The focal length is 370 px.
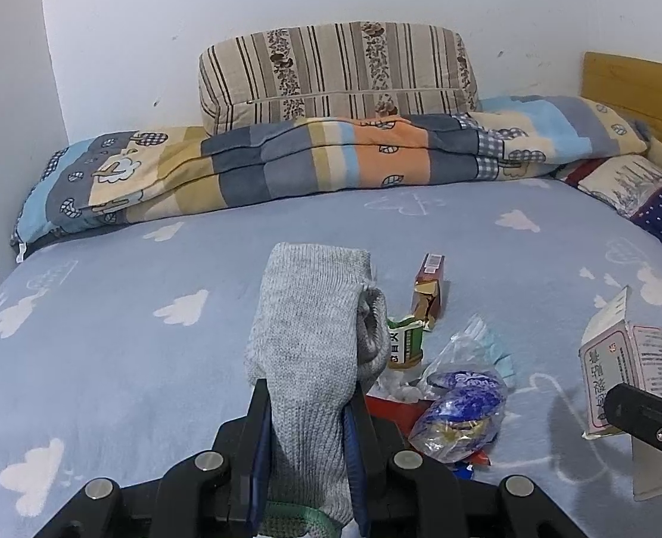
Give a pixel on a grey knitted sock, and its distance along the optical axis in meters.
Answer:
(310, 339), 0.103 meters

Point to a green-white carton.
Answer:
(406, 342)

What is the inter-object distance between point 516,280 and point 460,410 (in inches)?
12.14

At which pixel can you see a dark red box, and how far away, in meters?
(429, 285), 0.359 meters

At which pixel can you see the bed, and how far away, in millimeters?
[131, 351], 384 millimeters

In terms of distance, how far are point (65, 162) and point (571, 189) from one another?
4.535 feet

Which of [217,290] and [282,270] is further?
[217,290]

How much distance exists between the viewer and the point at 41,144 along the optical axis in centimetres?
81.7

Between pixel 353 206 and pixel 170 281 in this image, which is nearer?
pixel 170 281

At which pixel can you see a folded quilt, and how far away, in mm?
(310, 160), 754 mm

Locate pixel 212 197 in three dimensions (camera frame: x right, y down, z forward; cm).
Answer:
(-25.8, -16.0, 76.6)

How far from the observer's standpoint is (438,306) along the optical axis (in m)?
0.390

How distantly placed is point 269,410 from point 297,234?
54.4 centimetres

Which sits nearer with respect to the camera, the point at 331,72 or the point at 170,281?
the point at 170,281

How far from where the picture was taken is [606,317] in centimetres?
14.2

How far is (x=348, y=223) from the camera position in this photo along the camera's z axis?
648 mm

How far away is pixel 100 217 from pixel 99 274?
0.240 m

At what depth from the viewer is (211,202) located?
2.528 feet

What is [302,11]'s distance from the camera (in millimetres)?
892

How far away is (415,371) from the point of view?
28.0 cm

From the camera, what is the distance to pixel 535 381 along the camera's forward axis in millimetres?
301

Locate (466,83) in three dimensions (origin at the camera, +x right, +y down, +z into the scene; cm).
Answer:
(37.7, -51.4, 86.8)
